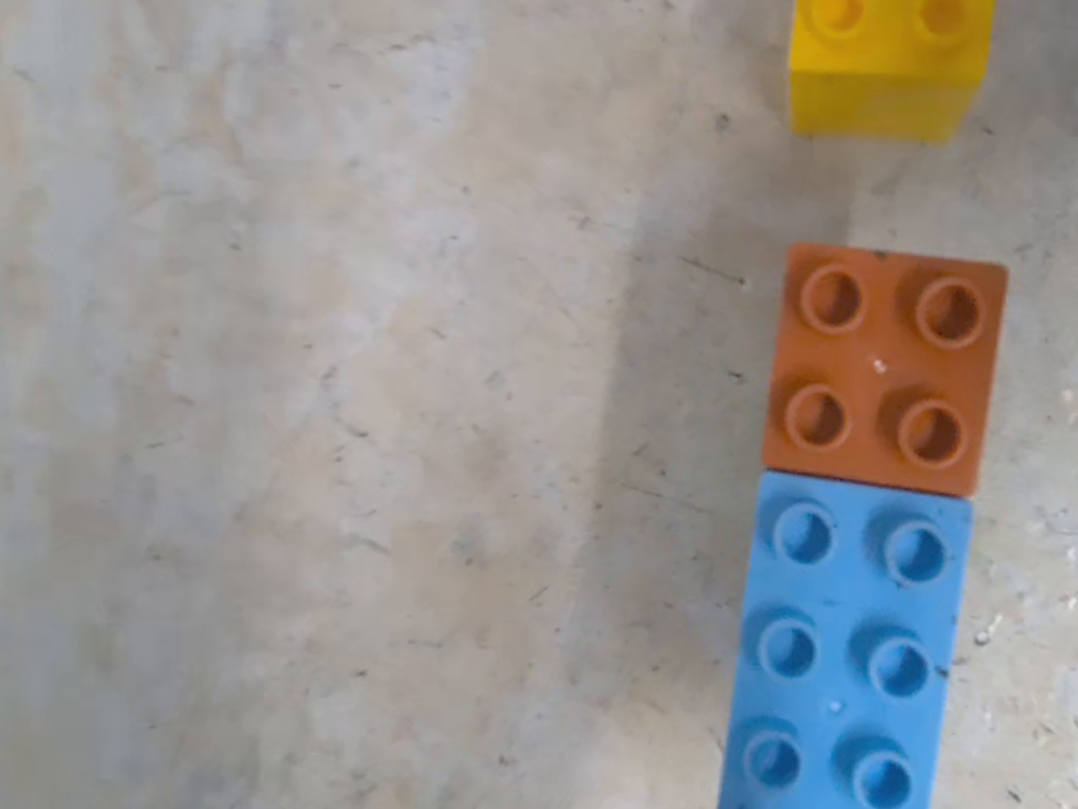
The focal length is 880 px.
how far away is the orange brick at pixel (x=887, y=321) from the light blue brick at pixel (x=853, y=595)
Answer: 0.037 m.
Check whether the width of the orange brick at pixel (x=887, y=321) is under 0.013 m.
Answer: No.
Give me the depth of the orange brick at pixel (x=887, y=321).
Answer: 0.124 m.
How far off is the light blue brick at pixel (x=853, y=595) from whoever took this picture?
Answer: 0.129 m.
